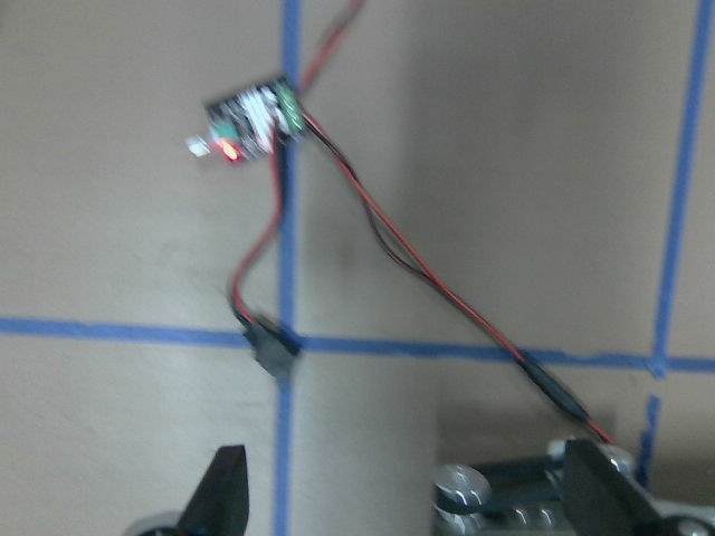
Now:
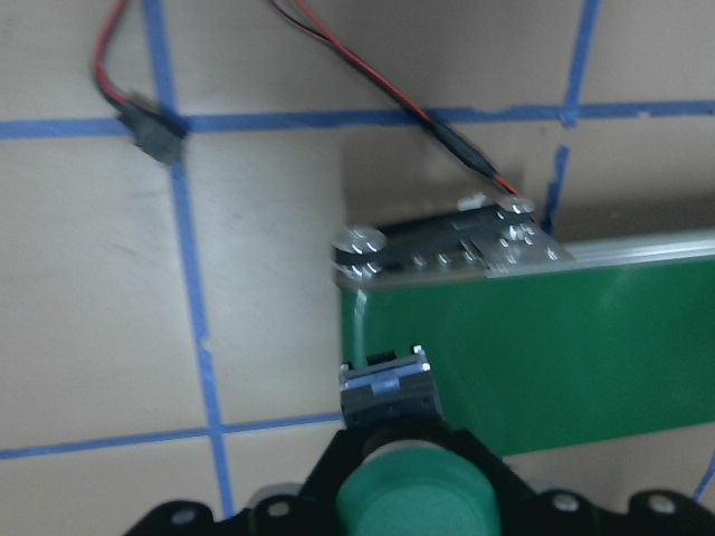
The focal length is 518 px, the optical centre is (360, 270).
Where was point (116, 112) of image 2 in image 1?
[243, 327]
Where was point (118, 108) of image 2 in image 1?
[245, 324]
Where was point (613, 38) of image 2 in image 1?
[695, 301]
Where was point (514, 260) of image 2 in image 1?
hidden
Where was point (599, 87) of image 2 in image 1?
[685, 342]
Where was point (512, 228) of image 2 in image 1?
hidden
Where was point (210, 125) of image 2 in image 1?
[322, 346]
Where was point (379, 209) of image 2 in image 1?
[469, 441]
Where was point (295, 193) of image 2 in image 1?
[389, 417]
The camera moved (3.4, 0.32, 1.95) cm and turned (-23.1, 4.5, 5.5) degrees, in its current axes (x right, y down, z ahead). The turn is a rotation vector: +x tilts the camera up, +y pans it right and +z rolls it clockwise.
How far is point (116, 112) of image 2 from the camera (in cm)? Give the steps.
Same point in image 1: (243, 327)
Lens distortion: small
With the camera's turn undone = (243, 327) rotated by (23.1, -4.5, -5.5) degrees = (190, 127)
Parallax in x = 190 − 116 = 74 px
Pixels from centre = 190 − 360 = -170 px
Depth = (focal length × move right − pixels from centre × move ahead) / parallax = (518 × 3.4 − (-170) × 1.95) / 74 = (1761.2 − (-331.5)) / 74 = 2092.7 / 74 = 28.3 cm
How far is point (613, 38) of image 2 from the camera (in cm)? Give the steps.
Same point in image 1: (695, 301)
Lens distortion: small
With the camera's turn undone = (695, 301) rotated by (23.1, -4.5, -5.5) degrees = (652, 56)
Parallax in x = 652 − 613 = 39 px
Pixels from centre = 652 − 360 = 292 px
Depth = (focal length × move right − pixels from centre × move ahead) / parallax = (518 × 3.4 − 292 × 1.95) / 39 = (1761.2 − 569.4) / 39 = 1191.8 / 39 = 30.6 cm
